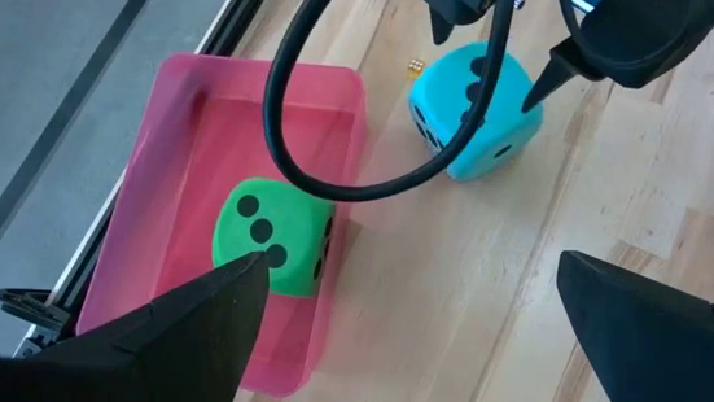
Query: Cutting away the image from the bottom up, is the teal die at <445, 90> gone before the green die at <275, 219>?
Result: no
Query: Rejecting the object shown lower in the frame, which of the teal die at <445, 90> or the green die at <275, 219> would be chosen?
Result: the teal die
